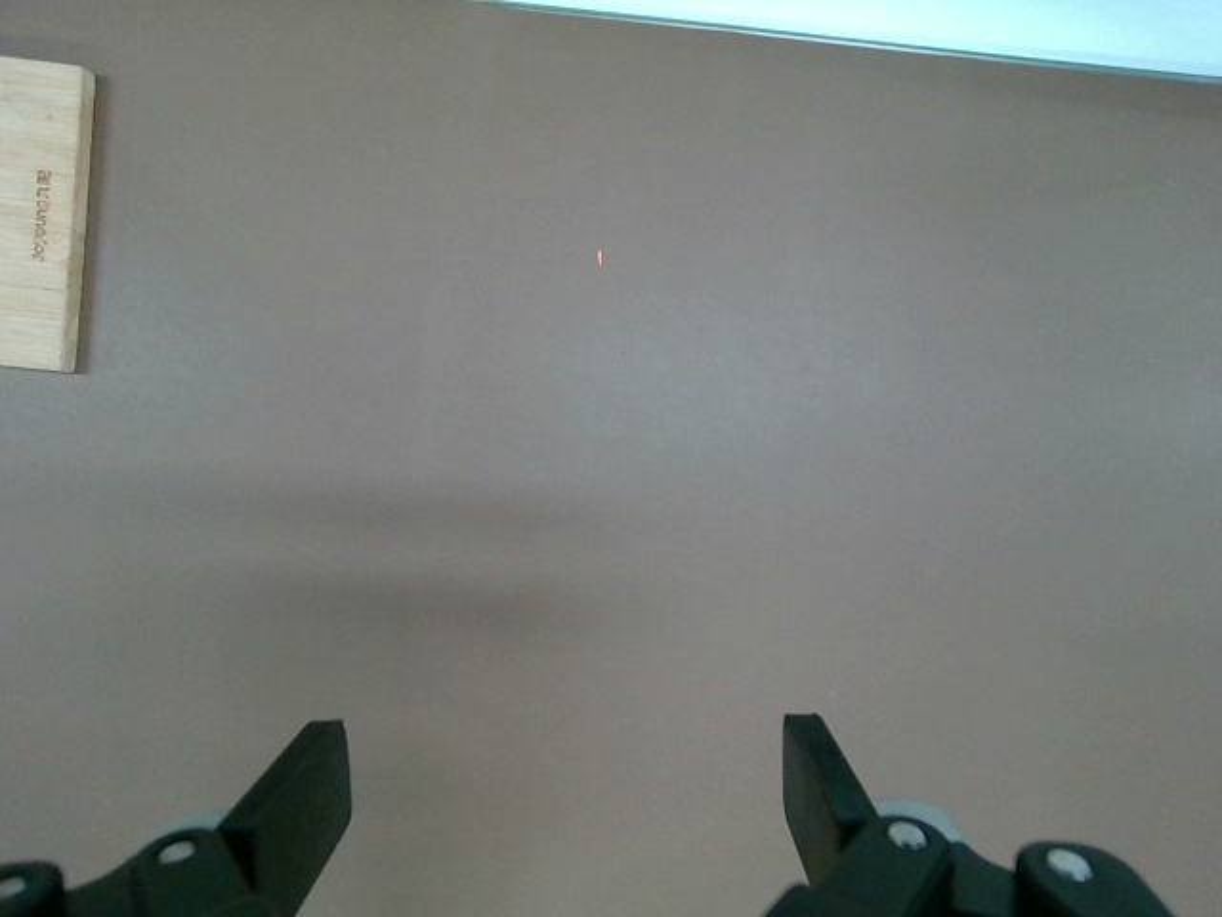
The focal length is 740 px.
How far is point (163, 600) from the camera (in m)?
0.600
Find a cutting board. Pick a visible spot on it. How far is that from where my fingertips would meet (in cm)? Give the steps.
Where the fingertips would meet: pixel (567, 730), depth ≈ 16.4 cm
Cutting board: pixel (44, 96), depth ≈ 57.1 cm
Ahead = object depth - fingertip depth = 57.1 - 16.4 = 40.7 cm
Right of the fingertips ≈ -43.4 cm
Down from the fingertips ≈ -34.4 cm
Distance = sqrt(ahead^2 + right^2 + down^2) = sqrt(40.7^2 + (-43.4)^2 + (-34.4)^2) = 68.7 cm
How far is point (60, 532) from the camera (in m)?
0.596
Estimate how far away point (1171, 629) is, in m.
0.618
